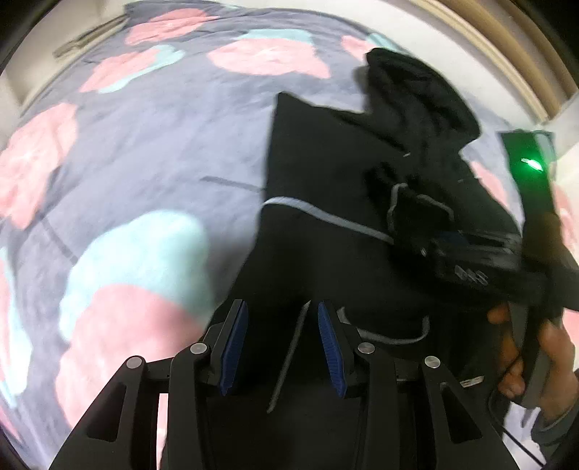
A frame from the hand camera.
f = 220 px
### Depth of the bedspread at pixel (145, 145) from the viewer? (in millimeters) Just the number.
217

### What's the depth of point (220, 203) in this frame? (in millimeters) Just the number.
214

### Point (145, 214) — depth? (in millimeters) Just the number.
193

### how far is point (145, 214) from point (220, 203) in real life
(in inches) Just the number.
3.1

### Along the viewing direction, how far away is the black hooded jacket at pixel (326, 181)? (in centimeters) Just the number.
22.2

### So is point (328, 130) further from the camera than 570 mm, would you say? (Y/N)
N

